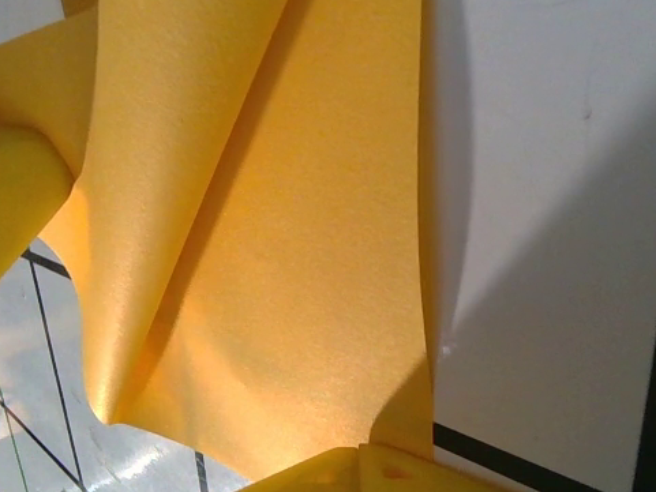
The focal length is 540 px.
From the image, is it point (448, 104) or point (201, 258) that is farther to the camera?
point (201, 258)

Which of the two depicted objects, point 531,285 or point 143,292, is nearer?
point 531,285

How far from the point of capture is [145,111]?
86mm

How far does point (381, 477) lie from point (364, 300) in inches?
1.02

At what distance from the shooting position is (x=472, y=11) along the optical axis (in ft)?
0.20

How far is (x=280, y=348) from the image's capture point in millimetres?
98

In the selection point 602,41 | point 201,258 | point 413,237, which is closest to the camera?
point 602,41

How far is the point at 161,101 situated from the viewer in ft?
0.27

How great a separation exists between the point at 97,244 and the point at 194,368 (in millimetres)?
35

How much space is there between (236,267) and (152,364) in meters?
0.05

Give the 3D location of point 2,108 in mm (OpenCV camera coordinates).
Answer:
(-65, -27, 110)

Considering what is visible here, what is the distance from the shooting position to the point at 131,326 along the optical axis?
0.12 meters

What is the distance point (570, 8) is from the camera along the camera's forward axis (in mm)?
55

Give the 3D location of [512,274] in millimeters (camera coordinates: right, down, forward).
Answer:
(23, 4, 65)

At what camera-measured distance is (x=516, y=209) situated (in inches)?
2.48

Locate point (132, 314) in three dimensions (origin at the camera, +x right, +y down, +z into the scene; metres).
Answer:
(-0.041, 0.015, 0.115)

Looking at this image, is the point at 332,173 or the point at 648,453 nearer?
the point at 648,453

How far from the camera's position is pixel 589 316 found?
0.06 m

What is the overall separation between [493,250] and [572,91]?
0.066 ft

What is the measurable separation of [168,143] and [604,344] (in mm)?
69

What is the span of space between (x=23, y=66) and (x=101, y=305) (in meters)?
0.05

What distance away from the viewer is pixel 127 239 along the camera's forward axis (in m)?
0.10

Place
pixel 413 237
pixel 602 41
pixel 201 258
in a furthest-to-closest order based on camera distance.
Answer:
pixel 201 258 > pixel 413 237 > pixel 602 41
